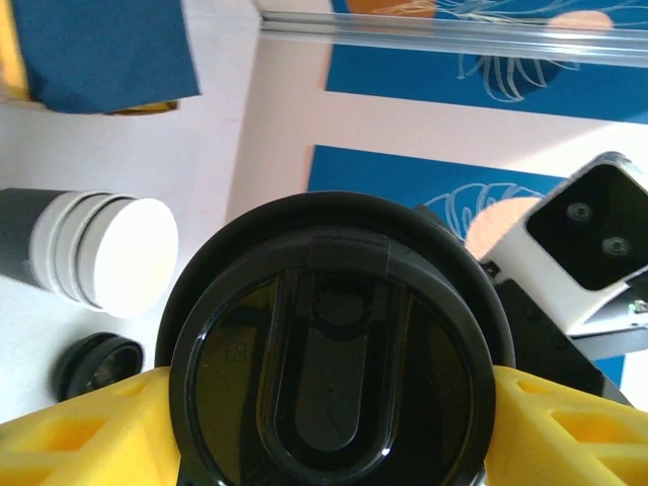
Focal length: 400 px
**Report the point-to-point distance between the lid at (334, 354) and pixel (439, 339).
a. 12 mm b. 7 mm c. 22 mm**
c.

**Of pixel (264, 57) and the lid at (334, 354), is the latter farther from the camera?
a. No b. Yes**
a.

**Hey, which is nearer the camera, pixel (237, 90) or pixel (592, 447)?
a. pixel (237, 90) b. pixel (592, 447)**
b.

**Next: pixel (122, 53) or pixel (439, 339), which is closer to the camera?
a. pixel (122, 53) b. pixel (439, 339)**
b.

